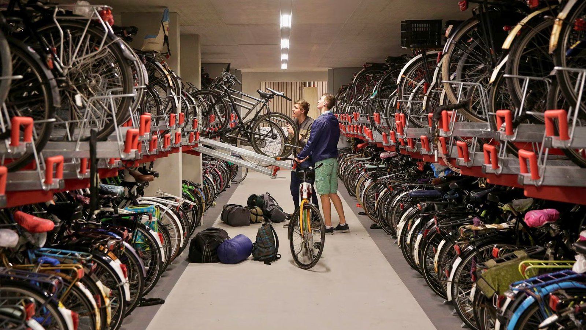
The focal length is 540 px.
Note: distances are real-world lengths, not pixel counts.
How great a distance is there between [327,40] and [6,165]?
7469mm

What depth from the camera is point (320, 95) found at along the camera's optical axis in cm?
1991

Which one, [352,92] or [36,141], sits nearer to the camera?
[36,141]

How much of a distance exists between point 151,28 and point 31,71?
382 centimetres

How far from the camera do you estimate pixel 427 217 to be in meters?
4.95

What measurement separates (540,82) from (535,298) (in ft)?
5.00

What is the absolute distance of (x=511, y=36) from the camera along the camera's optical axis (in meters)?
3.17

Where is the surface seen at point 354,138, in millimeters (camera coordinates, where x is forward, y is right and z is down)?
(12680, 1452, -620)

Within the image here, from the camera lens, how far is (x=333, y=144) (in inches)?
267

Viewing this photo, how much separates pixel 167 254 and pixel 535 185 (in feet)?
11.4

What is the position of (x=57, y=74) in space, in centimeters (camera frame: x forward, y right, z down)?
(308, -135, -52)

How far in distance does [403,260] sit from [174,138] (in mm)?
2810

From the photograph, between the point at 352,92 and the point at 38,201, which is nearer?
the point at 38,201

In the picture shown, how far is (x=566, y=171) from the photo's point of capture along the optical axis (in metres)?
2.56

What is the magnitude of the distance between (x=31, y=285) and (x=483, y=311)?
2675 mm

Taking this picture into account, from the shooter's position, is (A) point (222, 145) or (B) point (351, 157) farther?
(B) point (351, 157)

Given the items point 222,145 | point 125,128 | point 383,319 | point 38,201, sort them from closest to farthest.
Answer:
point 38,201 → point 125,128 → point 383,319 → point 222,145

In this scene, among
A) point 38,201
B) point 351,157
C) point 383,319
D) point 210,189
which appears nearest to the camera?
point 38,201

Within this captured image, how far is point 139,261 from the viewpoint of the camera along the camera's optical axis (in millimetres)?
3986

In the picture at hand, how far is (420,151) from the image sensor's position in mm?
5008

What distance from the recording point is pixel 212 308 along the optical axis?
4465 mm

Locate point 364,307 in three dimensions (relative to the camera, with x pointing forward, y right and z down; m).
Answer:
(4.48, 0.60, 1.19)

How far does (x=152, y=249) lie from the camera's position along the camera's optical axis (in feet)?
14.9
